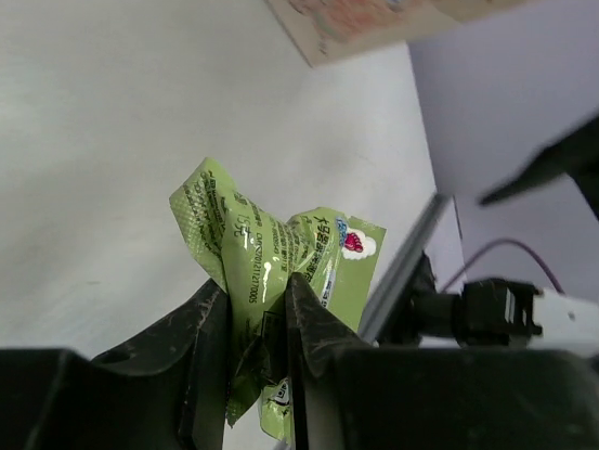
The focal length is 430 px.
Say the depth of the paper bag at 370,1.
The paper bag at 370,1 sits about 331 millimetres away.
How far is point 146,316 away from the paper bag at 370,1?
approx 281 millimetres
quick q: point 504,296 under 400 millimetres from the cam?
No
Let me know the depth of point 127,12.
241 millimetres, roughly.
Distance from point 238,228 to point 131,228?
approx 142 millimetres
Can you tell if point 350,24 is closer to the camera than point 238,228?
No
